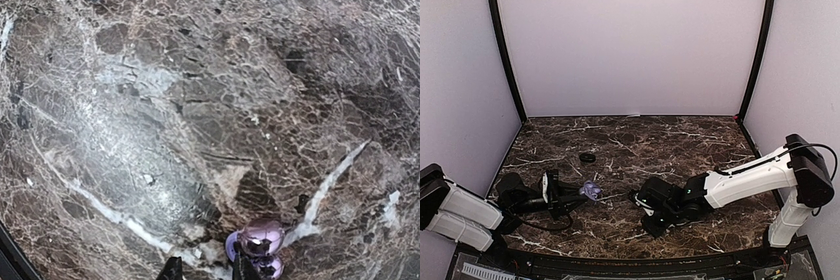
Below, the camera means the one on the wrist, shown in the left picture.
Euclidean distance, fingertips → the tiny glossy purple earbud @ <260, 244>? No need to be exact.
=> 2 centimeters
